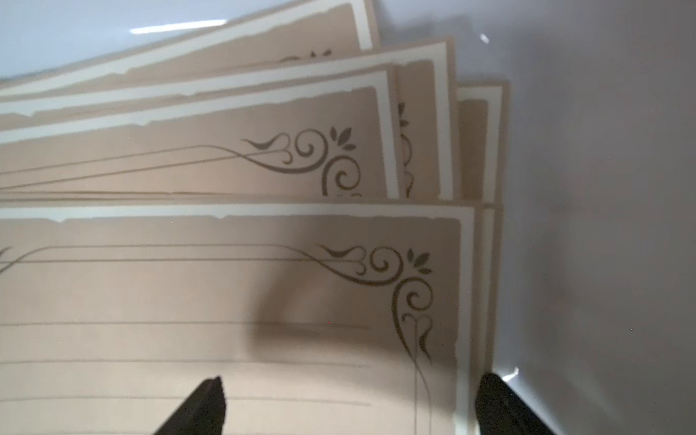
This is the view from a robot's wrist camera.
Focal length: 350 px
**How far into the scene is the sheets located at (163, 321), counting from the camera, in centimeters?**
10.7 centimeters

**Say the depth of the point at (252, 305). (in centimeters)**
10.6 centimeters

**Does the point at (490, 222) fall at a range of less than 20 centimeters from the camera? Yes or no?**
yes

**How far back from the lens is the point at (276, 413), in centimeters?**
11.2 centimeters

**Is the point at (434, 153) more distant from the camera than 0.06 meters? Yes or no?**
yes

